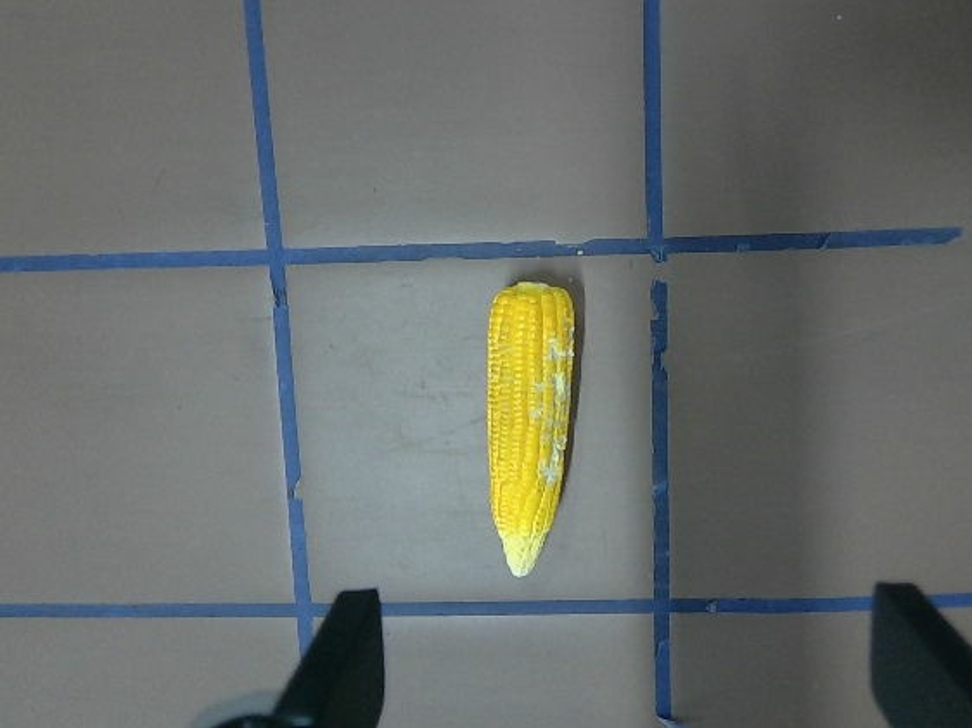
- lateral correction for the corn at (531, 313): left
- the corn at (531, 313) vert. offset from the tool axis, wrist cam: up 1 inch
